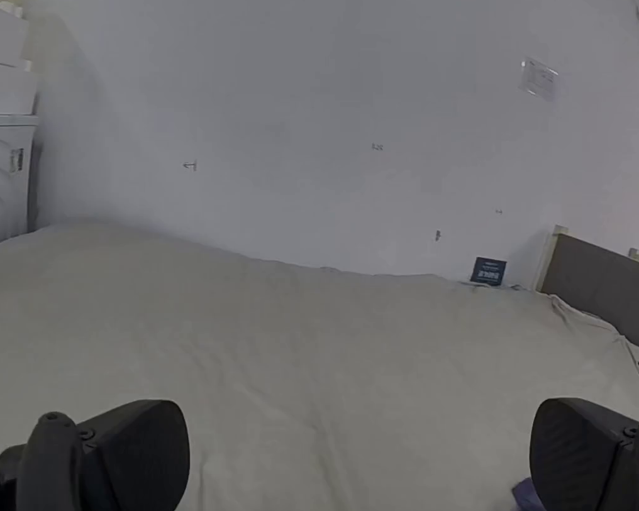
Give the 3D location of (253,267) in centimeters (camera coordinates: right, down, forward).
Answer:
(-20.9, 3.8, 111.1)

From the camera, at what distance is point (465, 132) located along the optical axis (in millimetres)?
1291

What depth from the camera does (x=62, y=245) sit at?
33.52 inches

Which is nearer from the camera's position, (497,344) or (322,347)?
(322,347)

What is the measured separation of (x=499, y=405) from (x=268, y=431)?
0.448 meters

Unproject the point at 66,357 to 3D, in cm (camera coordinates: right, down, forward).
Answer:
(-41.3, 16.8, 47.7)

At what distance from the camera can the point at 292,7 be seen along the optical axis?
1.070 m

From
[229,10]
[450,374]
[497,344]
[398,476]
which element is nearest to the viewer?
[398,476]

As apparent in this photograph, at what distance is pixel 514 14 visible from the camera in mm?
1154

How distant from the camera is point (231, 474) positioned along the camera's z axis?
38.0 centimetres

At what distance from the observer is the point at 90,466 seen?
5.6 cm

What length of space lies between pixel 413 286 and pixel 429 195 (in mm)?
382

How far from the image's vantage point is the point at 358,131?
1.238 m

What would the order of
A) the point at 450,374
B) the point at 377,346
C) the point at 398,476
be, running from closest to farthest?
the point at 398,476
the point at 450,374
the point at 377,346

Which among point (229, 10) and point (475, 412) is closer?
point (475, 412)

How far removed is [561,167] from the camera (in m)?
1.400

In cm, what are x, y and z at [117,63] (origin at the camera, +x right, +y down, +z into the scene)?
(-74.7, -66.9, 103.9)

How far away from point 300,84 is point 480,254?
103.3 cm

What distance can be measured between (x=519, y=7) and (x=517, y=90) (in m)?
0.403

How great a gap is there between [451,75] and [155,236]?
125.8 centimetres

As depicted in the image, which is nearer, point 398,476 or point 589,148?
point 398,476

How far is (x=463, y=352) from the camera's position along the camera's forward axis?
0.803 metres

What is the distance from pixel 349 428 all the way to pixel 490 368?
1.402 ft
